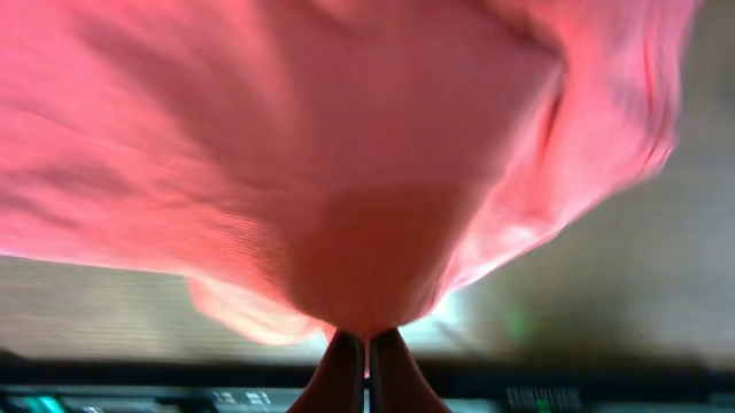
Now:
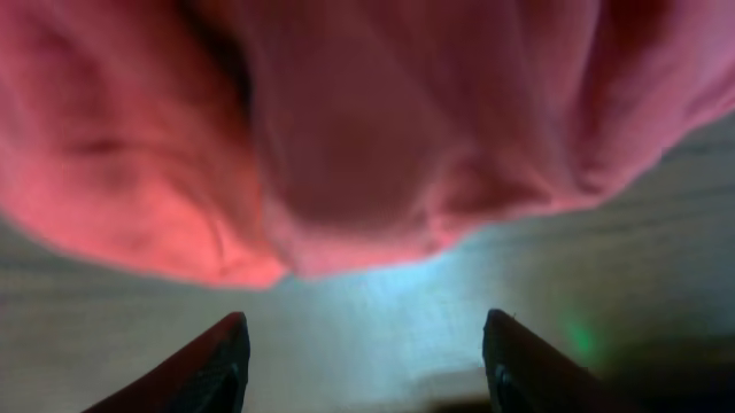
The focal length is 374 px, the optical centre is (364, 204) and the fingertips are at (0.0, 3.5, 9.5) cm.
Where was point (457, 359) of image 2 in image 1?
[429, 343]
